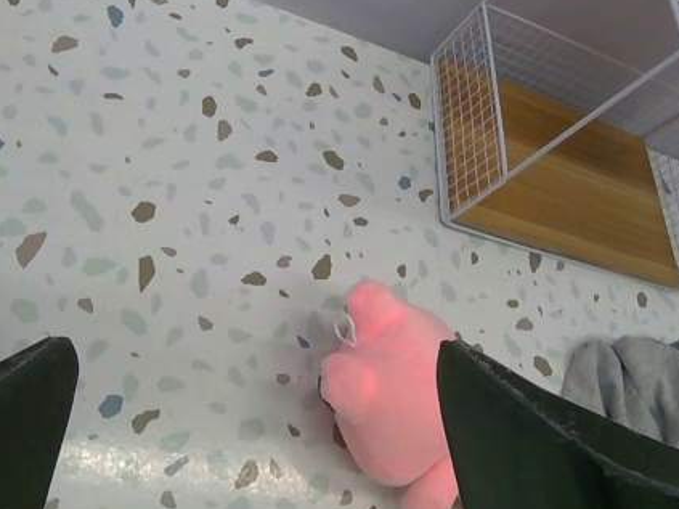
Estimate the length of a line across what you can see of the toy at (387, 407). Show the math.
Real size ≈ 12.4 cm
Opposite edges: (385, 284), (389, 483)
Size in pixels = √((389 − 385)² + (483 − 284)²) = 199 px
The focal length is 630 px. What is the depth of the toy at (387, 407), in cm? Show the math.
Distance from the camera = focal length × real size ÷ size in pixels = 630 × 12.4 ÷ 199 = 39.3 cm
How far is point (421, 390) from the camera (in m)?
0.38
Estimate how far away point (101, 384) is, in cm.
37.9
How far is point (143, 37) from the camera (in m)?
0.50
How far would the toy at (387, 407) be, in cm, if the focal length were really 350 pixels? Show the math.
Distance from the camera = focal length × real size ÷ size in pixels = 350 × 12.4 ÷ 199 = 21.8 cm
